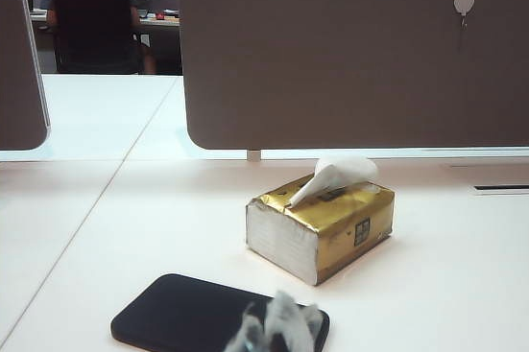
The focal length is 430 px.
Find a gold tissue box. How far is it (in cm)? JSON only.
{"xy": [312, 239], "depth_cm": 39.4}
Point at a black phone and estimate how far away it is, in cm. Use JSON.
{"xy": [184, 318], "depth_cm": 34.8}
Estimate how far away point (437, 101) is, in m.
0.702
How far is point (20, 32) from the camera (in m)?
0.579
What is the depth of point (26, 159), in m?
0.672
